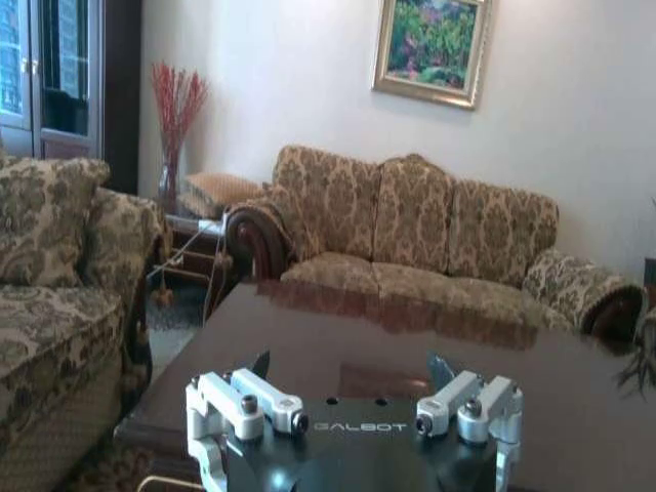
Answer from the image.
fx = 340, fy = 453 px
Operator: Estimate the distance between the camera and the spot at pixel (392,178). (in feet)
Robot: It's about 7.9 feet away.
Operator: What is the depth value of the spot at pixel (101,446)? (in feet)
Robot: Depth: 4.0 feet.
Operator: What's farther from the viewpoint: the spot at pixel (530,340) or the spot at pixel (29,66)?
Robot: It would be the spot at pixel (29,66).
Operator: Tell me the distance from the camera to the spot at pixel (625,137). (in feet)
Robot: 8.5 feet.
Operator: Let me check the distance from the spot at pixel (101,446) to the spot at pixel (108,152). (in feet)
Robot: I get 5.6 feet.
